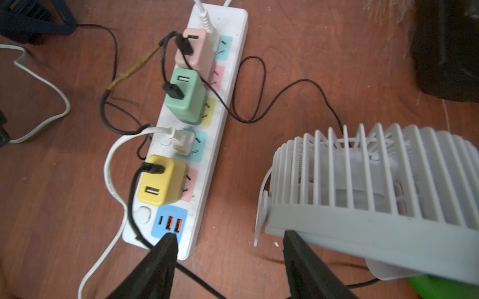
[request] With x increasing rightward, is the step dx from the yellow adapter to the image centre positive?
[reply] yes
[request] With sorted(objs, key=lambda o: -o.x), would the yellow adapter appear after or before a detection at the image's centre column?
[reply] after
